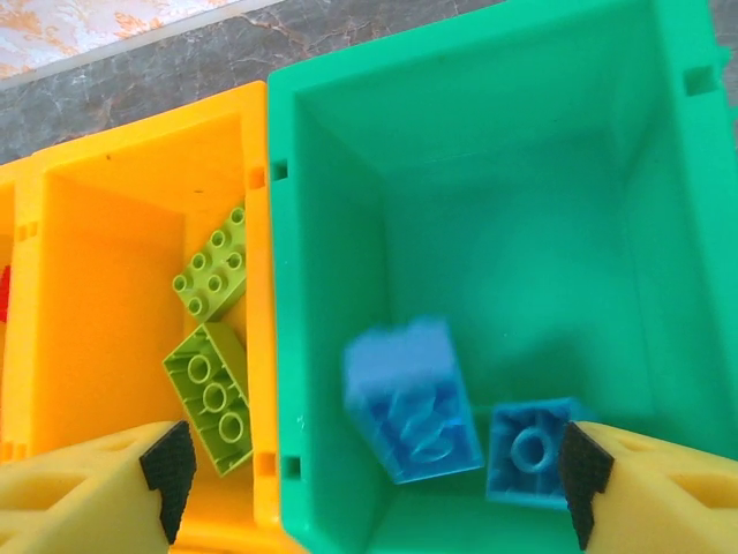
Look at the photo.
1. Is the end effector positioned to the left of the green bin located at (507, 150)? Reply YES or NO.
YES
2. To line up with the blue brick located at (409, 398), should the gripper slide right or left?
right
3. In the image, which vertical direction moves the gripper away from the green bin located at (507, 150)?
down
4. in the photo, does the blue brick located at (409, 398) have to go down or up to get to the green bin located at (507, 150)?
up
